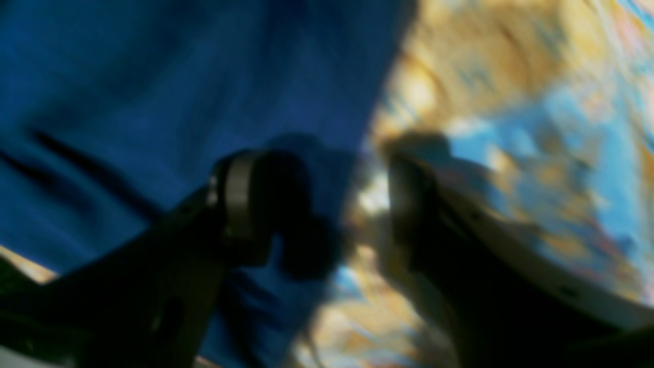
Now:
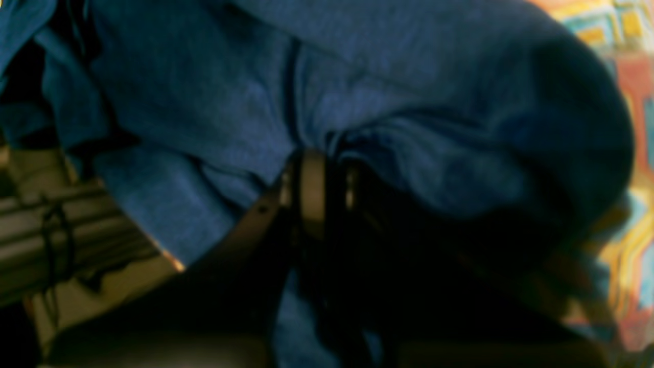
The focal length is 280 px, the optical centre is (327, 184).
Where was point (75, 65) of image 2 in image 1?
out of view
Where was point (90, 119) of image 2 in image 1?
out of view
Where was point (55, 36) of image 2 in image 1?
out of view
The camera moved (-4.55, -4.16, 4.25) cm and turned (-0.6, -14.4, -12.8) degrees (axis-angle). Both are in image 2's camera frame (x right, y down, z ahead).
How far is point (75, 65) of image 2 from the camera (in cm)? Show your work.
Match in image 1: out of view, so can't triangulate
Estimated depth ≈ 14.2 cm
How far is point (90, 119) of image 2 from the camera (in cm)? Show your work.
Match in image 1: out of view, so can't triangulate
Estimated depth ≈ 14.4 cm
